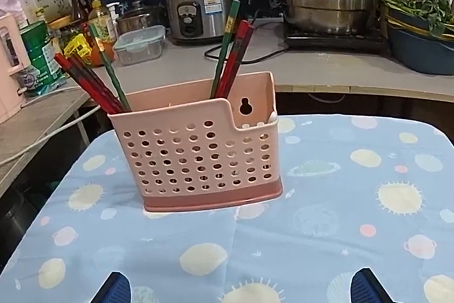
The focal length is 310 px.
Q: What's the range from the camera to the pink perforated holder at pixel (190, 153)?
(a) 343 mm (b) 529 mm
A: a
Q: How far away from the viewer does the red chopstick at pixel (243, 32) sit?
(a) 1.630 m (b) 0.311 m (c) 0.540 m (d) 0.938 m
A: b
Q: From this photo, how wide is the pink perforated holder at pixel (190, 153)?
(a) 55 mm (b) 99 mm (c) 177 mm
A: c
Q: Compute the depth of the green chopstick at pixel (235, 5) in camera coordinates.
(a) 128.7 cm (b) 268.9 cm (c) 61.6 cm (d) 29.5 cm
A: d
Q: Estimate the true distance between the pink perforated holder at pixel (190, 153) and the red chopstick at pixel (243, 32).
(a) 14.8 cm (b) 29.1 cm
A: a
